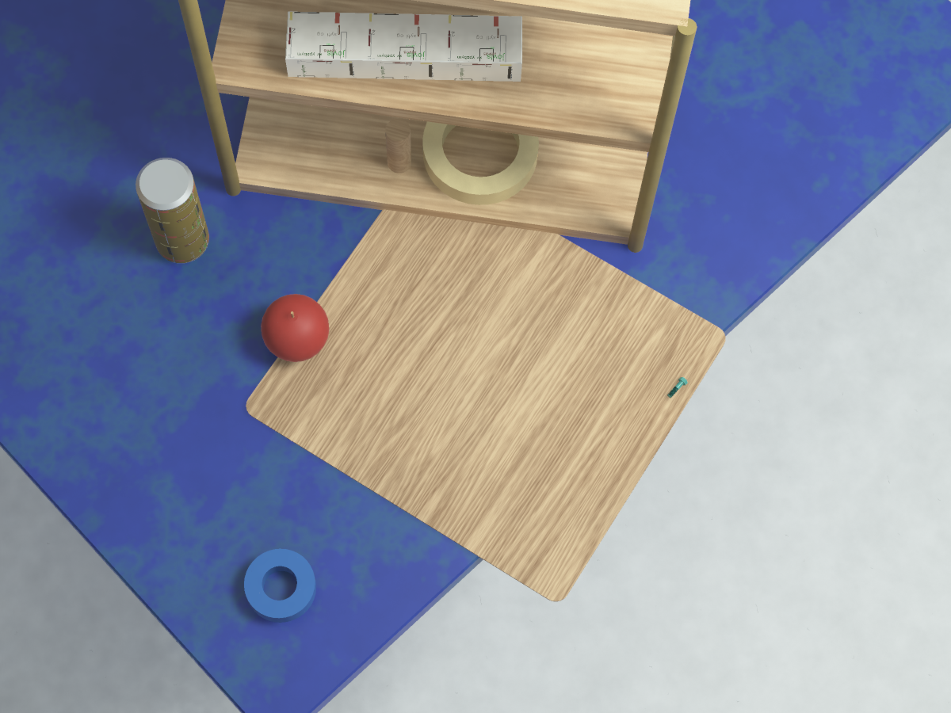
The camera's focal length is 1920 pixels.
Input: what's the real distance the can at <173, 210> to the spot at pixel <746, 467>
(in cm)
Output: Approximately 105 cm.
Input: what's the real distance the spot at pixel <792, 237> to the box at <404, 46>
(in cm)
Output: Approximately 46 cm.
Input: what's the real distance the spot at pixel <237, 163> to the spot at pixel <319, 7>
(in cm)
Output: Approximately 23 cm.
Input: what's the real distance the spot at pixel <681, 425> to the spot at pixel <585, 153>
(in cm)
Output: Approximately 74 cm.
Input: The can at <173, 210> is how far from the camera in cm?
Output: Approximately 175 cm.
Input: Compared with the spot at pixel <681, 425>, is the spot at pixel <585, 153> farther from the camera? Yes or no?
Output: No.
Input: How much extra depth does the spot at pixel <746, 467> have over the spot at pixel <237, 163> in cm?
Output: Approximately 65 cm.
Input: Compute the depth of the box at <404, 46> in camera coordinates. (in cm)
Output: Approximately 167 cm.
